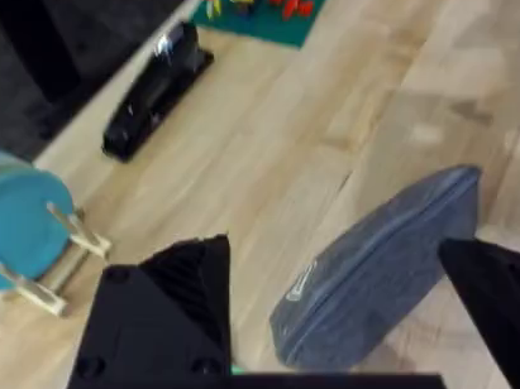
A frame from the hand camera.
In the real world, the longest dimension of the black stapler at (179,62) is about seven inches.
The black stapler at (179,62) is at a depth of twenty-one inches.
